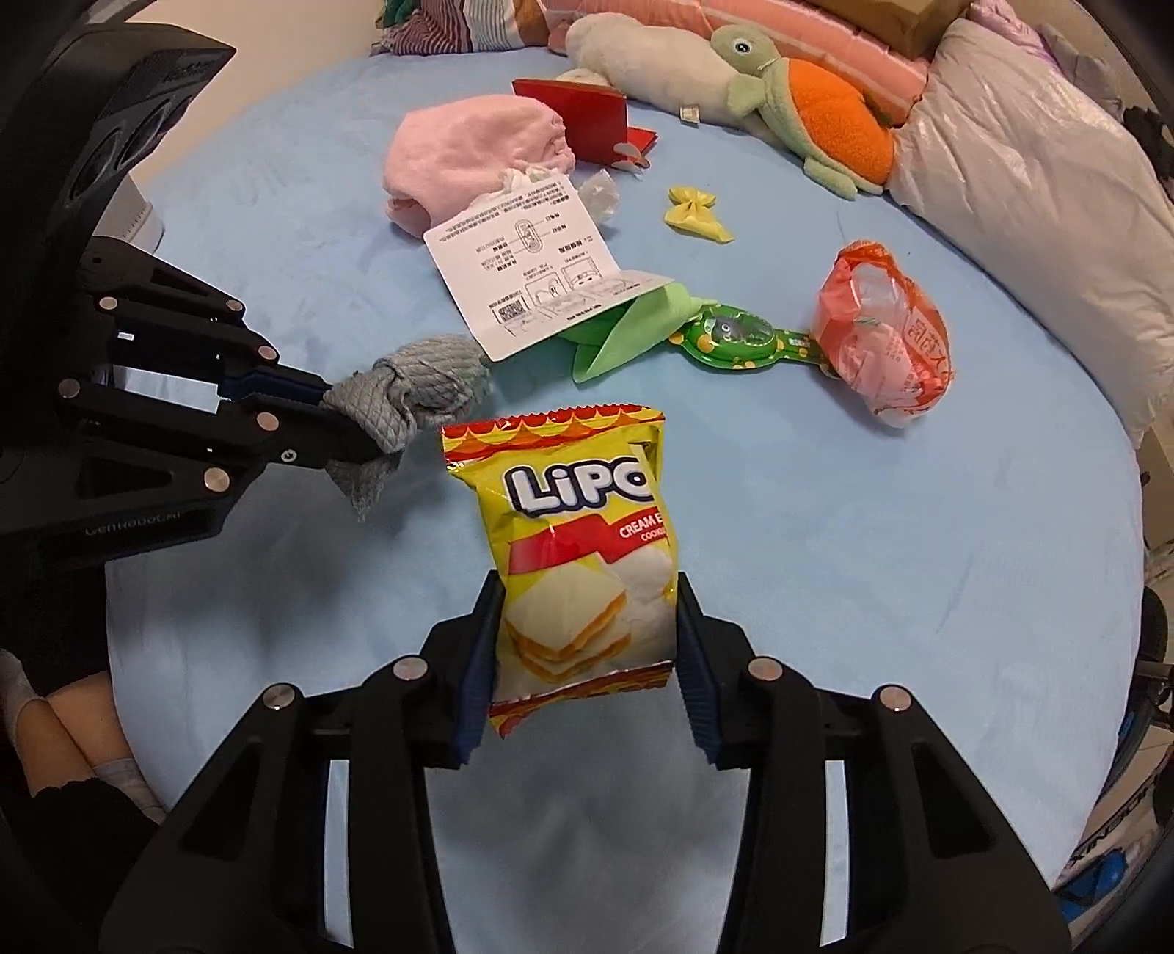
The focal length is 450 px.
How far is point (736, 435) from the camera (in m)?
0.204
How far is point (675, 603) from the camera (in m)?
0.103
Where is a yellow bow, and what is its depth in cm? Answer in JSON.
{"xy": [690, 213], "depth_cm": 27.0}
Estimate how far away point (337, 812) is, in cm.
11.9
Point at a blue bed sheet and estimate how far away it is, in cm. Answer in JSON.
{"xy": [960, 558], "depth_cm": 17.9}
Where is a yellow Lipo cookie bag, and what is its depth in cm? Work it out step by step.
Location: (569, 494)
Edges: (501, 577), (675, 550)
Span in the image = sqrt((675 - 501)**2 + (577 - 550)**2) = 176 px
Real span ~ 4.1 cm
Depth = focal length * real span / span in the image = 450 * 4.1 / 176 = 10.5 cm
